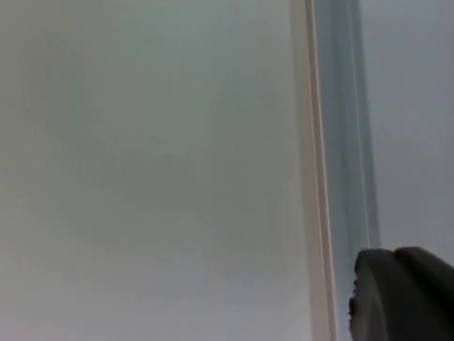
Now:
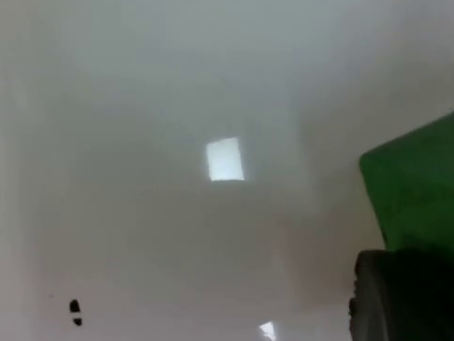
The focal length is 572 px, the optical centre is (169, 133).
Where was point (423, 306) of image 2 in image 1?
on the gripper
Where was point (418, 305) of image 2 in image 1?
on the gripper
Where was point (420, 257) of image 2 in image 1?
on the gripper
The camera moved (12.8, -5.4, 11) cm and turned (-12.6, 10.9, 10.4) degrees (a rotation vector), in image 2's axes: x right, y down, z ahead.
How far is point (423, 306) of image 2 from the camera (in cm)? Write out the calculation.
Same point in image 1: it moves with the camera, so can't triangulate
Estimated depth: about 9.2 cm
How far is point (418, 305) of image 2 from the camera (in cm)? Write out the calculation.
Same point in image 1: it moves with the camera, so can't triangulate
Estimated depth: about 9.3 cm
